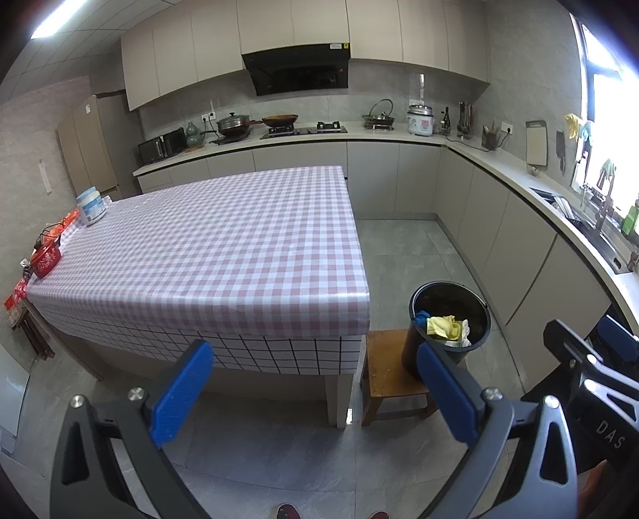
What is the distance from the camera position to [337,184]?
0.714 metres

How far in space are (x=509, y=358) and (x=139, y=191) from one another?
11.748 feet

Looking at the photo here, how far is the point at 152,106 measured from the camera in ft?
6.028

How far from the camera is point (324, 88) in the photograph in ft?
5.978

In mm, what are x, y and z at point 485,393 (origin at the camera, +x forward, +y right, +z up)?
(63, 63, -44)

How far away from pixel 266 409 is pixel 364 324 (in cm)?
91.7

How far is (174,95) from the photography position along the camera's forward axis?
5.880 ft

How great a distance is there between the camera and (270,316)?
0.369m

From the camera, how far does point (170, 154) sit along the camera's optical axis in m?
1.950

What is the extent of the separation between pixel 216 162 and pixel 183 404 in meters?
2.194

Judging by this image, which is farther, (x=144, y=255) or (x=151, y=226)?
(x=151, y=226)

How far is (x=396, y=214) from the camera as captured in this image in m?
2.159

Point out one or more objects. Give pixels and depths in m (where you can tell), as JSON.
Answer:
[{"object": "red basket", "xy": [44, 260]}, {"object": "white tub", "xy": [91, 205]}, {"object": "pink checked cloth", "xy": [224, 255], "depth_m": 0.469}]

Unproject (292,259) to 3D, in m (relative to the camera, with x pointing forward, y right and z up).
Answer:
(0.441, -0.035, 0.021)

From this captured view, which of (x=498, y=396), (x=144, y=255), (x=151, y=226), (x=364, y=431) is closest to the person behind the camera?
(x=498, y=396)

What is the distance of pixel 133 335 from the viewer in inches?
18.69

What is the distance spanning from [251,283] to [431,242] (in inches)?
74.89

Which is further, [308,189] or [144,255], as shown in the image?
[308,189]
